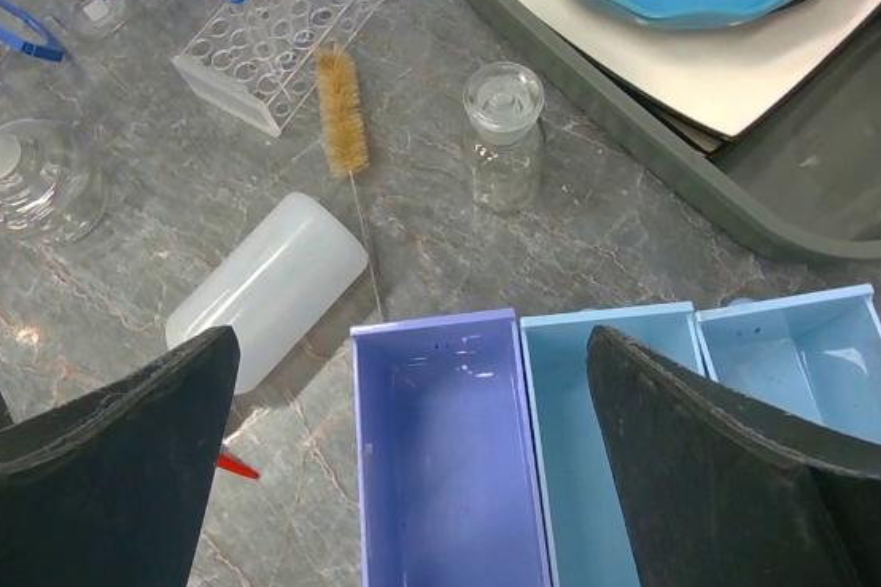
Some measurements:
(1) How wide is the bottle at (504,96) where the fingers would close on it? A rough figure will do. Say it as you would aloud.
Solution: four centimetres
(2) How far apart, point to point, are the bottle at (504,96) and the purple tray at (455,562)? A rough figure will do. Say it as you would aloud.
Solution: twenty-three centimetres
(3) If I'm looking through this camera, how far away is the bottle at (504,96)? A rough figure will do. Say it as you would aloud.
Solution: twenty-nine centimetres
